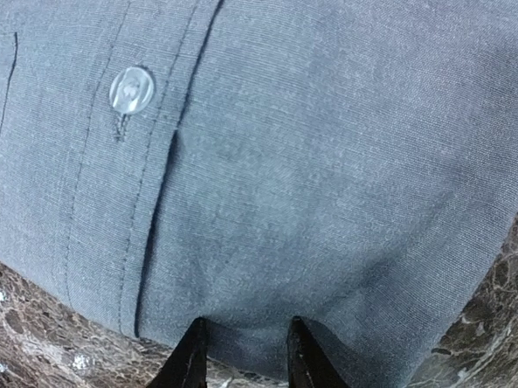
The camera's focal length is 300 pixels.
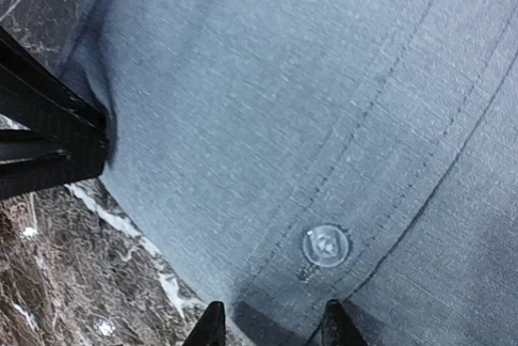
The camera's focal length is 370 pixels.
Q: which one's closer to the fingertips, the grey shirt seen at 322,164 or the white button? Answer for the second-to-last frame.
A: The grey shirt
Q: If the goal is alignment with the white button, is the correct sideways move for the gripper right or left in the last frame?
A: Right
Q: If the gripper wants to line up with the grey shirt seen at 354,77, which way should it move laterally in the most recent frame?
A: Right
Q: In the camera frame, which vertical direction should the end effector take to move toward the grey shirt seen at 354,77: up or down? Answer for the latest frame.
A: Up
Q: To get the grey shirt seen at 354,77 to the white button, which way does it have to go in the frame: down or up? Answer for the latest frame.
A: Down
